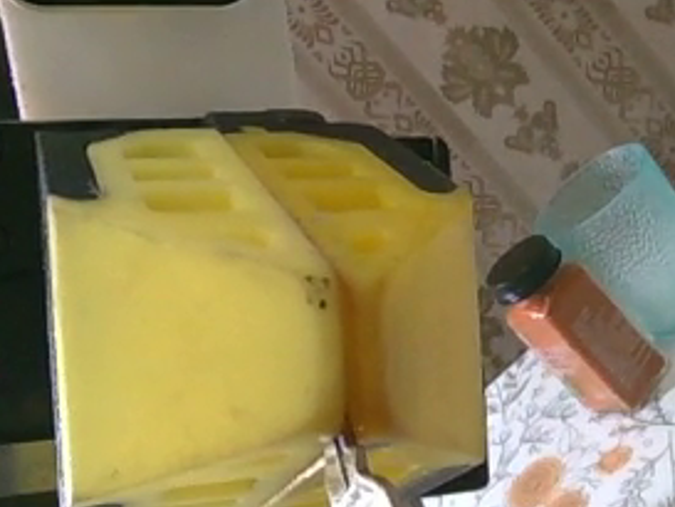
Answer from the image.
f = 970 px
the slender silvery key seen at x=359, y=503 vs the teal cup seen at x=634, y=238, which is further away
That would be the teal cup.
Estimate how far from the lens the orange spice bottle seen at x=582, y=327 is. Measure in mm.
About 518 millimetres.
Could you check which is nearer to the camera, the spot at pixel x=189, y=112 or the spot at pixel x=374, y=189?
Going with the spot at pixel x=374, y=189.
Can you tell me whether the spot at pixel x=288, y=451 or the spot at pixel x=347, y=21 is closer to the camera?
Pretty sure it's the spot at pixel x=288, y=451.
